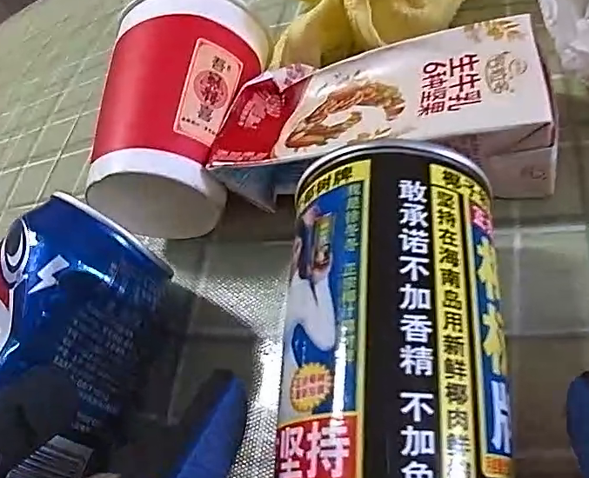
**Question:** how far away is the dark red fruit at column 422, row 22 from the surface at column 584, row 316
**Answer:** I can't see the dark red fruit here.

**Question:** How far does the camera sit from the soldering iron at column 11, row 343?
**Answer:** I can't spot any soldering iron.

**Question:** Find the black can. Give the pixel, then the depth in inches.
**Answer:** column 399, row 449, 3.6 in

